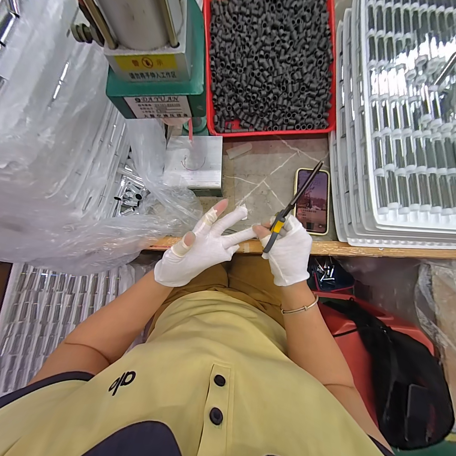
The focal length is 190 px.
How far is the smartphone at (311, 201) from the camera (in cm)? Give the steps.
Opposite edges: (312, 169), (309, 234)
Real size across the view ≈ 14.4 cm
Size in the image = √((312 - 309)² + (234 - 169)²) = 65 px
Distance = focal length × real size / size in the image = 190 × 14.4 / 65 = 42.1 cm
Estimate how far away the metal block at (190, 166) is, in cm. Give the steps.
Opposite edges: (197, 135), (197, 195)
Real size across the view ≈ 13.3 cm
Size in the image = 195 - 135 = 60 px
Distance = focal length × real size / size in the image = 190 × 13.3 / 60 = 42.1 cm
